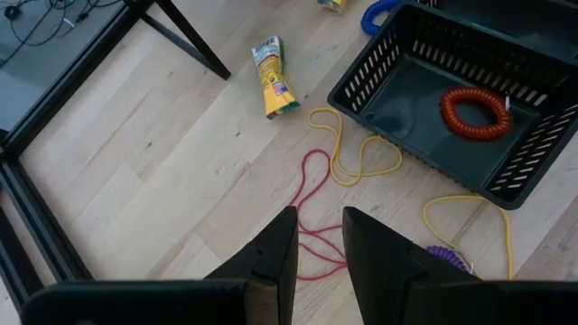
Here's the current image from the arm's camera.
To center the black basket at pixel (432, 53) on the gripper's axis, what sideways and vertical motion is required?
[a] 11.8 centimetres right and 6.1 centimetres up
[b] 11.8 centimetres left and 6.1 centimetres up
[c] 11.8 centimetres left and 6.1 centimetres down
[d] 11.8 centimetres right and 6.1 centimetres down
a
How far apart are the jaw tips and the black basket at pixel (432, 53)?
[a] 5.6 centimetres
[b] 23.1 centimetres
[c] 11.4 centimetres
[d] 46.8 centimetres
b
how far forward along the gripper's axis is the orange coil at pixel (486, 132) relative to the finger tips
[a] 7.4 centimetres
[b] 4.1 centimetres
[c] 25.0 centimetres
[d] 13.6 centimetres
d
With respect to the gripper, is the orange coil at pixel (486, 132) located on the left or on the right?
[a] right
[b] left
a
